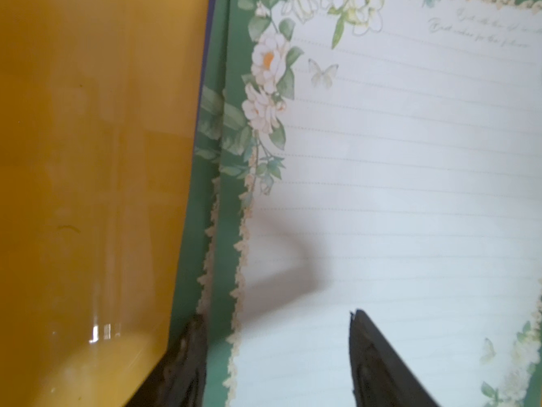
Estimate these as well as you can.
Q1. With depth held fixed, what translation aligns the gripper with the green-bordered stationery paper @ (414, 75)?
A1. 5.0 cm right, 7.1 cm up.

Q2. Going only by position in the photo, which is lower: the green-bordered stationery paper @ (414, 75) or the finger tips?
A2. The finger tips.

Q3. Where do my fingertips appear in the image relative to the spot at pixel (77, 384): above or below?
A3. Above.

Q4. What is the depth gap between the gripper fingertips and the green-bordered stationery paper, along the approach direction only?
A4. 4.2 cm.

